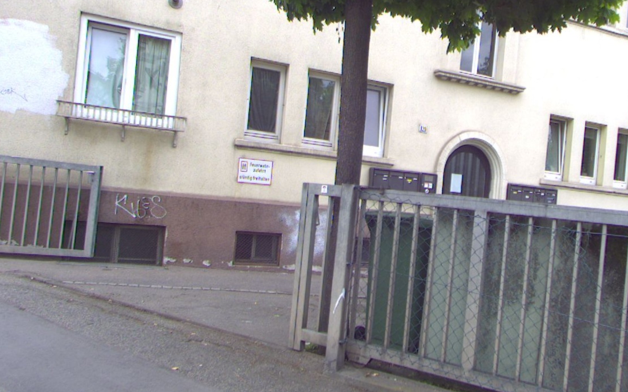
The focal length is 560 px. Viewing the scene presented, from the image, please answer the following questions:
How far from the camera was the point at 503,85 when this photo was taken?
923 cm

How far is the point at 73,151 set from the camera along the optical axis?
24.5 ft

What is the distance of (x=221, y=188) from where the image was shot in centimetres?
804

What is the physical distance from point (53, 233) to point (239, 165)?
2418 mm

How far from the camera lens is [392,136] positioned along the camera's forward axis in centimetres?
881

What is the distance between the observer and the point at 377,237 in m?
4.01

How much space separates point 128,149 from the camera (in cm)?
767

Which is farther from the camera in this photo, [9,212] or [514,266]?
[9,212]

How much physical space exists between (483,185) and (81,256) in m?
6.20

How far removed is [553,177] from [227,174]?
601 centimetres

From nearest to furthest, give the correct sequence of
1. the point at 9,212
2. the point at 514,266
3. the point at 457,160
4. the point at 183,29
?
the point at 514,266, the point at 9,212, the point at 183,29, the point at 457,160

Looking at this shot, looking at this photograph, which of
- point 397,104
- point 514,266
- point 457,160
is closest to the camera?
point 514,266

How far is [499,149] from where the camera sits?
936 cm

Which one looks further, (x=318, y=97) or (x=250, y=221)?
(x=318, y=97)

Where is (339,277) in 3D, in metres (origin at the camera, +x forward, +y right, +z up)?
(8.43, 0.40, -1.18)

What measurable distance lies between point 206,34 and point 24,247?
11.3ft

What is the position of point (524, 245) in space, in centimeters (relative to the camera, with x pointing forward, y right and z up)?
(331, 129, -29)

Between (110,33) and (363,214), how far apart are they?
5390 millimetres

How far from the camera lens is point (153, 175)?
25.5 ft

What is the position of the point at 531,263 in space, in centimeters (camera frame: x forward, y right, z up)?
(319, 129, -39)

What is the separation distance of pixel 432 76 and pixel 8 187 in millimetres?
6088

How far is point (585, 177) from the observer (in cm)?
1029
